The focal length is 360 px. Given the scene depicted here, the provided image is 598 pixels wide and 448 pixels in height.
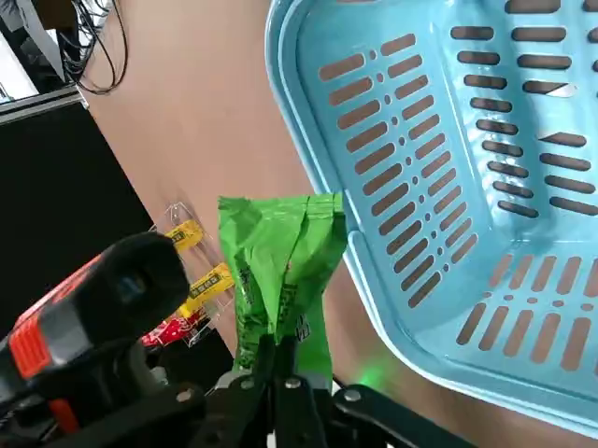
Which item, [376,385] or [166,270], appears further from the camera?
[376,385]

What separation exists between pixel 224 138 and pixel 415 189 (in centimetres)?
45.2

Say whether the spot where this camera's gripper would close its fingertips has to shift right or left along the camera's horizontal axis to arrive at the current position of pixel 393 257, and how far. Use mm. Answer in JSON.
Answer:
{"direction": "right", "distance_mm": 90}

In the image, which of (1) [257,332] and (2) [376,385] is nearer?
(1) [257,332]

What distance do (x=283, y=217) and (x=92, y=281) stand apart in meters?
0.086

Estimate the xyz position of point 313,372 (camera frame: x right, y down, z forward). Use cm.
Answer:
(0.5, 6.1, 15.0)

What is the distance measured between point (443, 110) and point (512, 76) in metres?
0.062

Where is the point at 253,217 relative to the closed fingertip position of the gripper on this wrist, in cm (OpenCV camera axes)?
(-1.2, -5.8, 0.3)

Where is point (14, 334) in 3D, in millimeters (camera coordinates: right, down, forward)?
(-130, 50, 164)

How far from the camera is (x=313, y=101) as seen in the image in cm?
26.5

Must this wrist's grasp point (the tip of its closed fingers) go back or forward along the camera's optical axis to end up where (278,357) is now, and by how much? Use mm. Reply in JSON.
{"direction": "back", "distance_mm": 29}

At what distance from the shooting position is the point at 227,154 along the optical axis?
702mm

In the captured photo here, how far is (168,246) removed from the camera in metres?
0.172

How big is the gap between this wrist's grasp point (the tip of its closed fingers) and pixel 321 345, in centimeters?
1.9

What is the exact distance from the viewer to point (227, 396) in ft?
0.334

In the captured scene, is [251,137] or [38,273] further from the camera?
[38,273]

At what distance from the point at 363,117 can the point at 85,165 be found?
43.35 inches

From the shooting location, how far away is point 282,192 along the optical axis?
64.1 centimetres

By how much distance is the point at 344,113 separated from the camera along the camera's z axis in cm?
28.1

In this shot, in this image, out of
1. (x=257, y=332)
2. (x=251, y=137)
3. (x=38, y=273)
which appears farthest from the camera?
(x=38, y=273)

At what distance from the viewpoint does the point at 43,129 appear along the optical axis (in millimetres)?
1040

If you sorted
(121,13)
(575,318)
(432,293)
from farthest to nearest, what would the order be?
(121,13)
(432,293)
(575,318)

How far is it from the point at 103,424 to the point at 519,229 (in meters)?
0.398

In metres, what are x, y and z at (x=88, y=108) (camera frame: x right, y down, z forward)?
(-0.658, -0.363, 1.112)

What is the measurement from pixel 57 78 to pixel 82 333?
1.248 meters

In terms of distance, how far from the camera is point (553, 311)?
0.292 metres

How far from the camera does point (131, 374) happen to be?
16.5 cm
